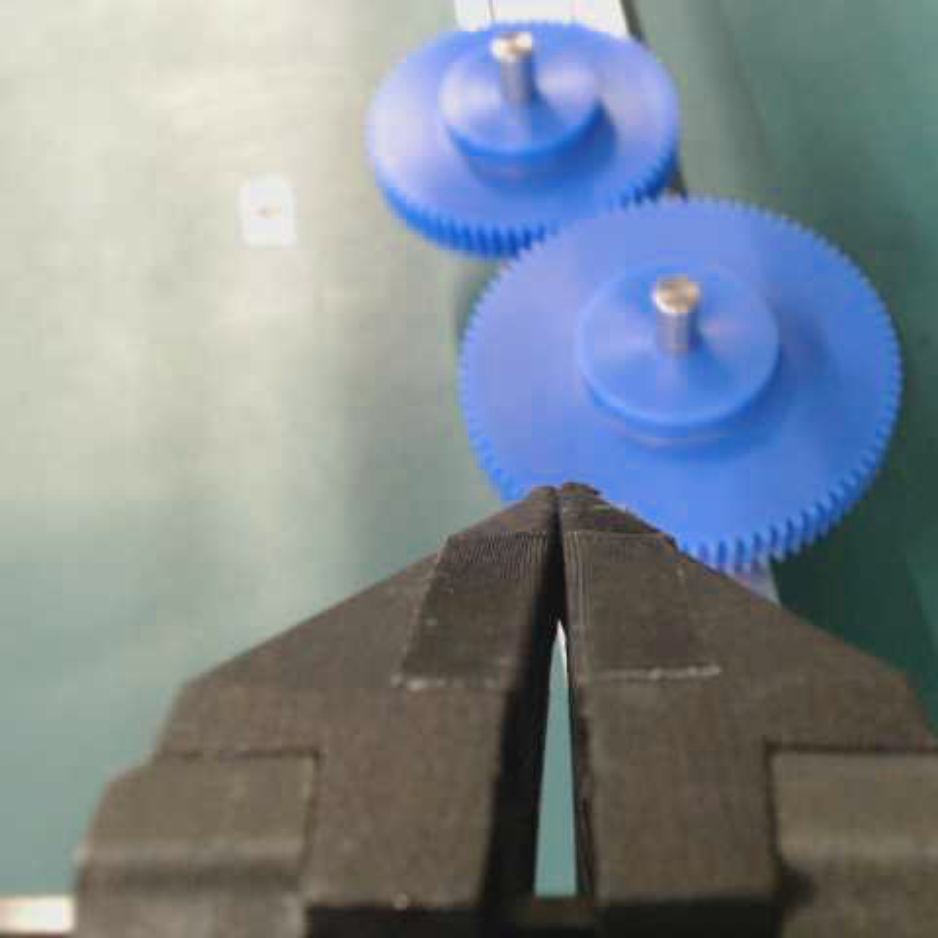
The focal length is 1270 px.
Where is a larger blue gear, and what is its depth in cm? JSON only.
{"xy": [743, 440], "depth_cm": 33.0}
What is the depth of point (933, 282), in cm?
41.8
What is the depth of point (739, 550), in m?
0.318
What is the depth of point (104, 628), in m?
0.375
